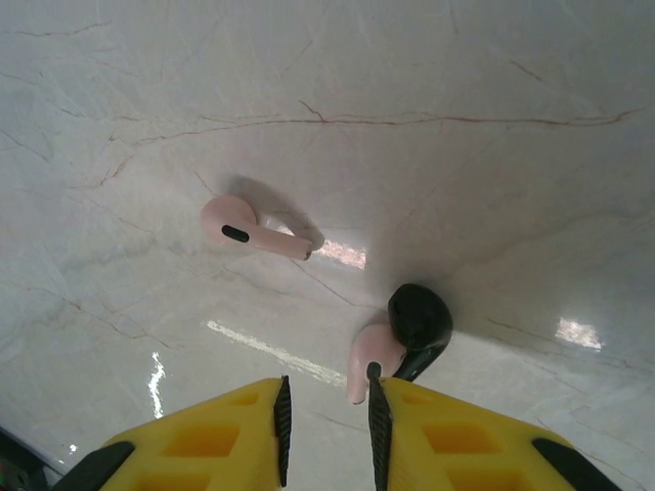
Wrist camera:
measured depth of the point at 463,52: 0.080 m.
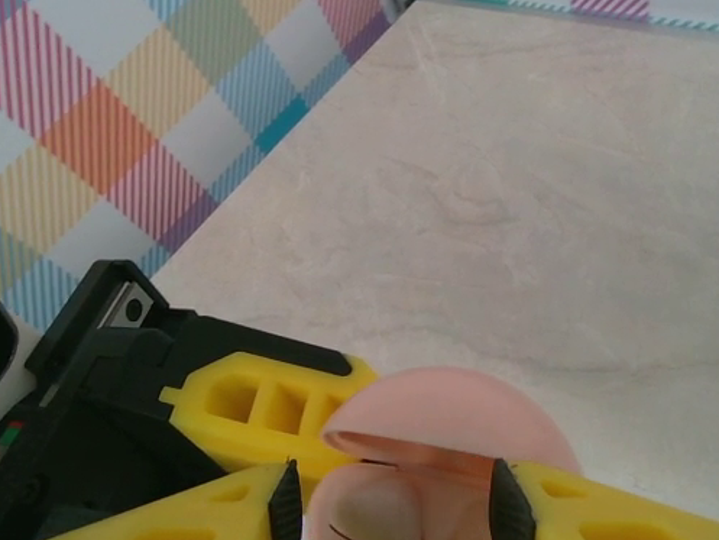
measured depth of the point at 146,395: 0.118 m.
